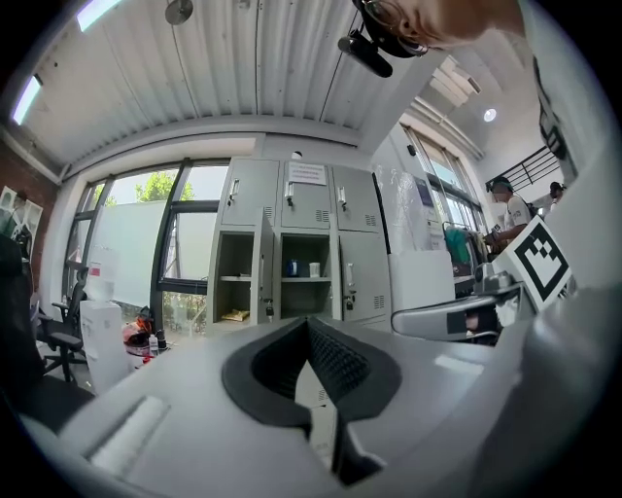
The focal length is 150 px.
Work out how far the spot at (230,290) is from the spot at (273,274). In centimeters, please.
31.2 cm.
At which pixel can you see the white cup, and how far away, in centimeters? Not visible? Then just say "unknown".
(315,270), 73.4 cm
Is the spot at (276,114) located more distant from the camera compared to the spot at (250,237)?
Yes.
